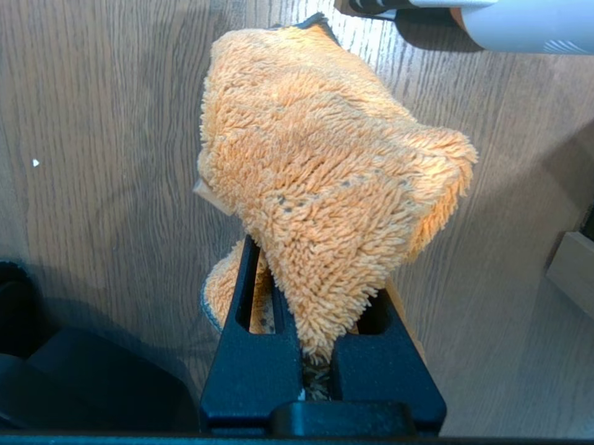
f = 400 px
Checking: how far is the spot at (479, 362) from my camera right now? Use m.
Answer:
0.539 metres.
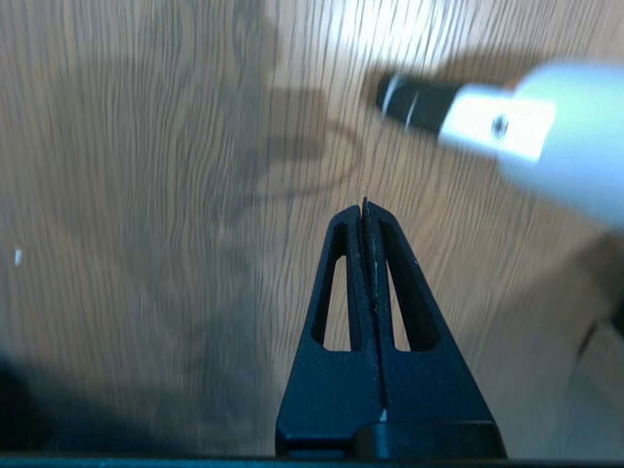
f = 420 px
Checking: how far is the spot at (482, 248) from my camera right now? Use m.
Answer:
0.395 metres.
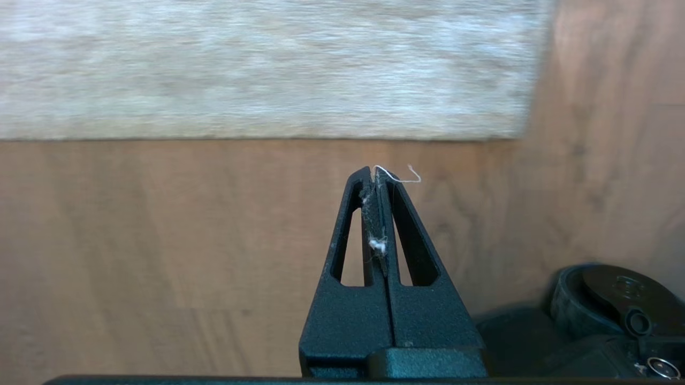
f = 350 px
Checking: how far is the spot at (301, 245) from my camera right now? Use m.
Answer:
0.506 metres.
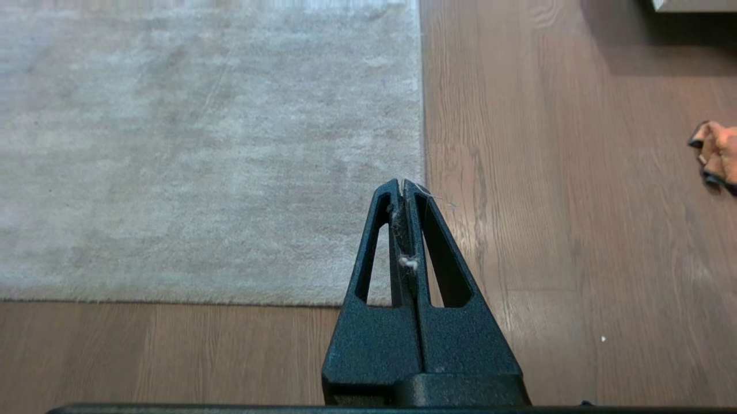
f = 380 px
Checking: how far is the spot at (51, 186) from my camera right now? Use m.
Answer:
0.752 metres.
